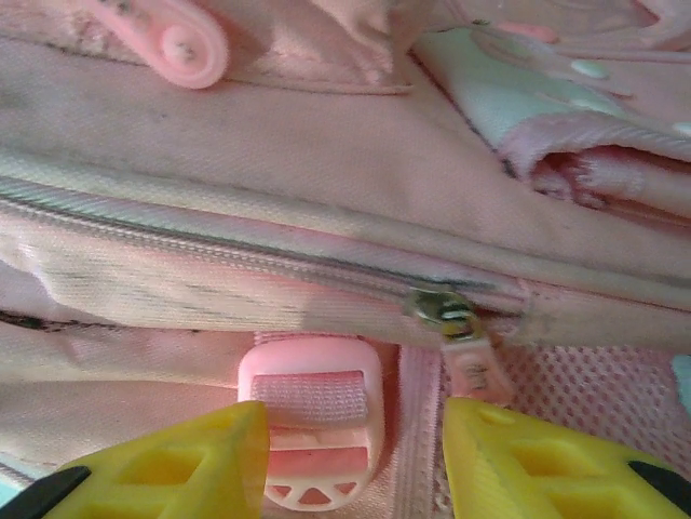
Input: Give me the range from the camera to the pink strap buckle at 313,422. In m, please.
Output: 0.091
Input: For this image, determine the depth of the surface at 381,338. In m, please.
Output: 0.094
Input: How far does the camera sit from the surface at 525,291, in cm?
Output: 8.8
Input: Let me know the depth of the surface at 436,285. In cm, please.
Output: 8.6
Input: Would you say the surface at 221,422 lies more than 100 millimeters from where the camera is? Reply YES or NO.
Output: NO
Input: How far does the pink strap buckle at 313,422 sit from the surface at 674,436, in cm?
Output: 8.7
